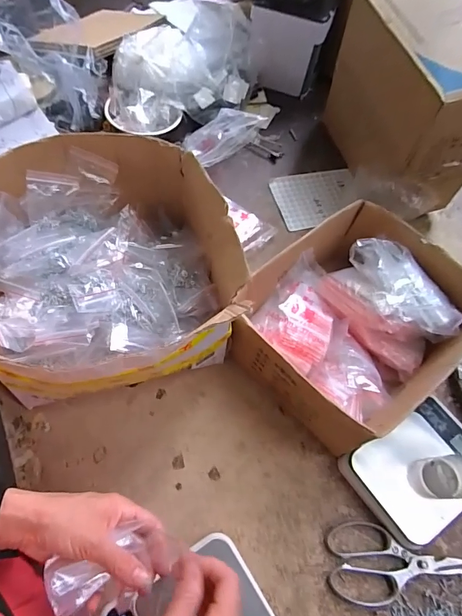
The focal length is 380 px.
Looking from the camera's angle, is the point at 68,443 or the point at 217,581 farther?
the point at 68,443

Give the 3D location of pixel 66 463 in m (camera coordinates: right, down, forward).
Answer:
(-0.244, 0.231, 0.530)

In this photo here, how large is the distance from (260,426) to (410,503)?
226 mm

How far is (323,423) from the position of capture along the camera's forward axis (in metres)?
0.52

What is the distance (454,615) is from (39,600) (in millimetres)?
516

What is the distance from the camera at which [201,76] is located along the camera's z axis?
34.51 inches

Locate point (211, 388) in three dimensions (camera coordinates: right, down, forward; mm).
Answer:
(-33, 131, 600)

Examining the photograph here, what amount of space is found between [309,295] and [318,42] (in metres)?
0.61

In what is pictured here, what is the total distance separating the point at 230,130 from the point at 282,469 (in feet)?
1.99

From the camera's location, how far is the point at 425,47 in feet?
2.19

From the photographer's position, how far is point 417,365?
0.65 m

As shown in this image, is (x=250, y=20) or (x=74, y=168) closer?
(x=74, y=168)

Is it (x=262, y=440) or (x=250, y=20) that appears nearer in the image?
(x=262, y=440)

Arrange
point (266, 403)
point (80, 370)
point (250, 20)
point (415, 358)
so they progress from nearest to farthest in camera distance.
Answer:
point (80, 370) < point (266, 403) < point (415, 358) < point (250, 20)

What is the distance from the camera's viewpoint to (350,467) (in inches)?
21.74

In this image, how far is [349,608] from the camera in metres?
0.48

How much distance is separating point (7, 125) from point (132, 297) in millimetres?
575

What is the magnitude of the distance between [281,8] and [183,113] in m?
0.31

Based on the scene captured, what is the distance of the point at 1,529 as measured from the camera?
304 mm

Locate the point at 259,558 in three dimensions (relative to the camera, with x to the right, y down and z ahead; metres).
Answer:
(0.037, 0.338, 0.495)

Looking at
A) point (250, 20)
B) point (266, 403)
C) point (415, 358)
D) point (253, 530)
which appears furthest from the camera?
point (250, 20)

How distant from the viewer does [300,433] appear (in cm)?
57.7

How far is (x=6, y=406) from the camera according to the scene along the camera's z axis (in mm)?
550
